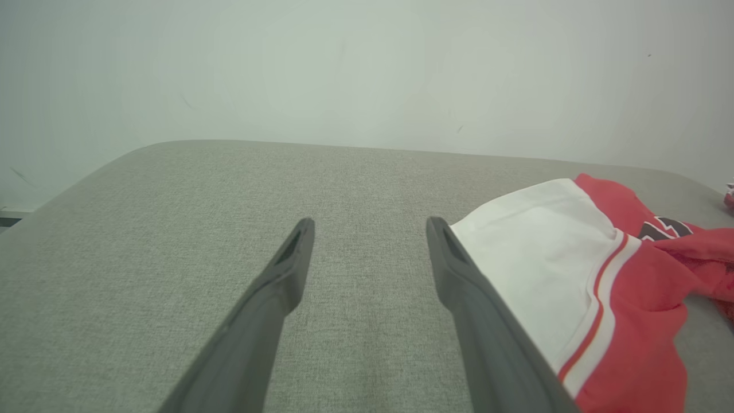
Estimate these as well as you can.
Q: Out of point (x=512, y=328) and point (x=623, y=127), which one is the farther away? Tell me briefly.
A: Point (x=623, y=127) lies farther out.
Q: I'd like to know which is nearer the camera: point (x=418, y=68) or point (x=140, y=176). Tell me briefly.
A: Point (x=140, y=176) is in front.
Q: Estimate the camera's range to point (x=400, y=376). I need it in mm. Tell me briefly.
A: I'd estimate 171 mm.
Q: What's the range from the camera to point (x=128, y=363), in mm? Tell me briefly.
A: 163 mm.
Q: Depth of point (x=215, y=248) from the viewer, in mm? Tell me briefly.
A: 237 mm from the camera.
Q: Not the pixel distance, the real one: how far is point (x=128, y=363) from point (x=140, y=176), in mm? Tell me briefly.
A: roughly 260 mm
Q: Estimate the true distance between point (x=400, y=376) and point (x=215, y=248). I need it in mm. Tell me briefly.
A: It's about 181 mm.
